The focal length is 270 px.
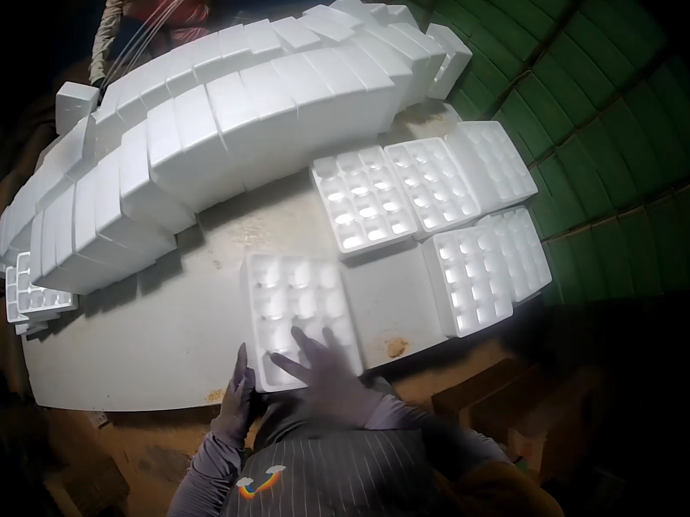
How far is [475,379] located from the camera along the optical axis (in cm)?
128.4

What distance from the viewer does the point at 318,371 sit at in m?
0.375

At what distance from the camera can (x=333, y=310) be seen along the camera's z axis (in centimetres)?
47.3

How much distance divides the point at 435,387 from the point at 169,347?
1.362 m

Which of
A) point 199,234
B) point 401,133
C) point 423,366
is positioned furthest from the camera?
point 423,366

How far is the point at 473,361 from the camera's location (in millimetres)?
1463

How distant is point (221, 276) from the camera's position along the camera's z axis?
56.6 cm

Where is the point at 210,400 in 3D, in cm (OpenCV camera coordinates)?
(-31.1, 32.9, 49.1)

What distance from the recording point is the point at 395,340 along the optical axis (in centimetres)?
55.8

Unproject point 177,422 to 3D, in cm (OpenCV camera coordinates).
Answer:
(-85.6, 83.2, 95.1)

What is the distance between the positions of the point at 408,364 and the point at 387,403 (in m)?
1.082

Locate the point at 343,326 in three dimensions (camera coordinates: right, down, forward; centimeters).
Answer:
(-0.3, 12.3, 46.4)

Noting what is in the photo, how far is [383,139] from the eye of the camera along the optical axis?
2.211 feet

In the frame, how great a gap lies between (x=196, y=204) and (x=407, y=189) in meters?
0.498

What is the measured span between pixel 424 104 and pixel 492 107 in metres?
0.230

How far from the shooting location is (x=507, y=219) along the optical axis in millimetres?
630

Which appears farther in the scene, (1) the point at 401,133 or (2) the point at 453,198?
(1) the point at 401,133

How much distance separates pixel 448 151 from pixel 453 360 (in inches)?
50.23

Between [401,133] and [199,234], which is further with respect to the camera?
[401,133]

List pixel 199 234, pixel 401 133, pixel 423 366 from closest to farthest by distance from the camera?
pixel 199 234, pixel 401 133, pixel 423 366

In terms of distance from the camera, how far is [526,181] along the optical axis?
0.575m

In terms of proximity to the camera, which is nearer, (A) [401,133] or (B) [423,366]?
(A) [401,133]

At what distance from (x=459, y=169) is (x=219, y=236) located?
63.1 cm
